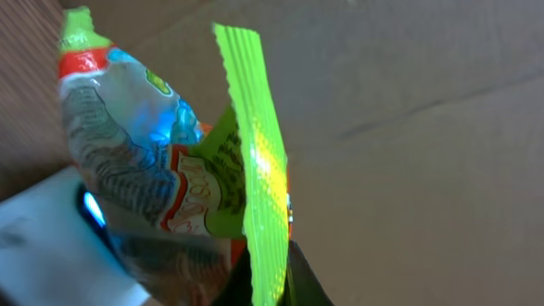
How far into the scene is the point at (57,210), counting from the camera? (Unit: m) 0.161 m.
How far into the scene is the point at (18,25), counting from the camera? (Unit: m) 0.216 m.
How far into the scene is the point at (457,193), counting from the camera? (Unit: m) 0.261 m.
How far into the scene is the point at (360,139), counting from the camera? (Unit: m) 0.260 m.
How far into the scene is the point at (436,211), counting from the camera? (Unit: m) 0.274 m.
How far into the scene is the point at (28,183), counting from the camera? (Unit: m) 0.192 m.
